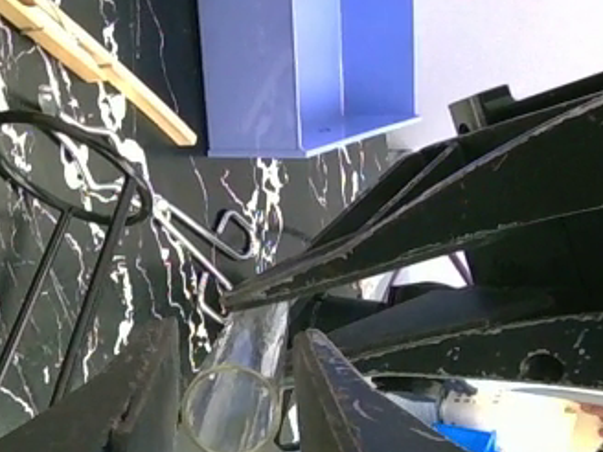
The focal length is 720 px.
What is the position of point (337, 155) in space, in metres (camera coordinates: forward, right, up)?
(0.674, 0.032, 0.066)

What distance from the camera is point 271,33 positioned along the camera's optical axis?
44.4 cm

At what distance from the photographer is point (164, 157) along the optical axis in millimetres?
444

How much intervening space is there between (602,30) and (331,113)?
0.940ft

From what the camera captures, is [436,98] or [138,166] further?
[436,98]

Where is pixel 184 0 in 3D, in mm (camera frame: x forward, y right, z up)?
(455, -75, 143)

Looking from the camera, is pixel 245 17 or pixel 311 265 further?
pixel 245 17

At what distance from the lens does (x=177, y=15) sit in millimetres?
450

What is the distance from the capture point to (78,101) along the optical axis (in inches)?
14.79

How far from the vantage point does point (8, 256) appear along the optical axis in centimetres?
33.8

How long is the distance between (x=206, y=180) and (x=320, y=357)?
371 millimetres

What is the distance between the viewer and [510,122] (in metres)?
0.183

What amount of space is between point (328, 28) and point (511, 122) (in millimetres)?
475

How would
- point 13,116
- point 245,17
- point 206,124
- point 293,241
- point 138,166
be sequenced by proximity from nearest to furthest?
point 13,116 < point 138,166 < point 245,17 < point 206,124 < point 293,241

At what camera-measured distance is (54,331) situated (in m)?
0.367

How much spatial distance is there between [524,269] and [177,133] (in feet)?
0.942

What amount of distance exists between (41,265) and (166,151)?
5.15 inches

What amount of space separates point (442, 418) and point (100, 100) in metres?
0.773

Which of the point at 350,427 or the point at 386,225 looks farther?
the point at 386,225

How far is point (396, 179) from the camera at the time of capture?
0.734 feet

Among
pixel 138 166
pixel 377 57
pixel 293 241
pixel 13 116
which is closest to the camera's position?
pixel 13 116

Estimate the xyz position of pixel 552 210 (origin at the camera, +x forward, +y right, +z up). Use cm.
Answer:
(15.5, 5.3, 0.3)

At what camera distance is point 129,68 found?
41.1 centimetres
